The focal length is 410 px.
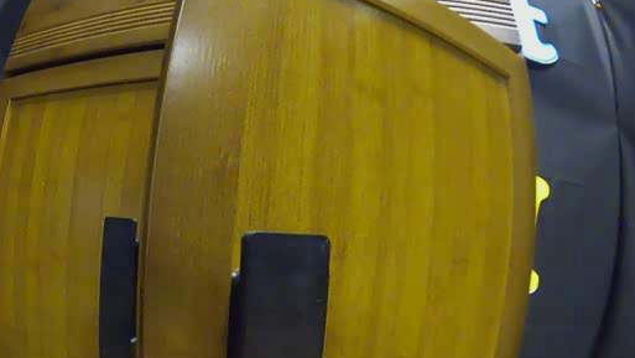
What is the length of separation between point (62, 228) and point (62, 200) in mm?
31

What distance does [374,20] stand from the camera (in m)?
0.20

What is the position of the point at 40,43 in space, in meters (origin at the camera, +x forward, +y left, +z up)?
(0.353, 0.309, 0.192)

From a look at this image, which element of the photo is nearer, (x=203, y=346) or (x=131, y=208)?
(x=203, y=346)

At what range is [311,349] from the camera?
109mm

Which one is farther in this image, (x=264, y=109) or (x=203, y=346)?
(x=264, y=109)

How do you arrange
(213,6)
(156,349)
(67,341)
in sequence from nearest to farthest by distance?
(156,349) < (213,6) < (67,341)

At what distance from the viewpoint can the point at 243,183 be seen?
14.8cm

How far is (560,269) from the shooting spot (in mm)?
821

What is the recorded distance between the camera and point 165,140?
0.13 m

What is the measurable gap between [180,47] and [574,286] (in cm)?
103.2

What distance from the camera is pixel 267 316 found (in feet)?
0.35

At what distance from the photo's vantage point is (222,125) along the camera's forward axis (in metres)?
0.14

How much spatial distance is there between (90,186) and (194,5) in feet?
0.81

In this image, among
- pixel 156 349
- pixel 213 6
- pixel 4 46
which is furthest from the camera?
pixel 4 46

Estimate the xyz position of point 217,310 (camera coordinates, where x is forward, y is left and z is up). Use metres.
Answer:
(0.130, 0.035, -0.053)

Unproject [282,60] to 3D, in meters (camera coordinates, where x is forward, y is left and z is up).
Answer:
(0.166, 0.014, 0.059)

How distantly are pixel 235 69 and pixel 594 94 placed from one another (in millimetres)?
1114

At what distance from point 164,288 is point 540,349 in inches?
39.67

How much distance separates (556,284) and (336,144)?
91.2 centimetres

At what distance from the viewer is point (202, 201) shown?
0.14 m

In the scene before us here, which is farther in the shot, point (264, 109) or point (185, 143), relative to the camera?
point (264, 109)

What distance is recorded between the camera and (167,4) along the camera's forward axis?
0.35 metres
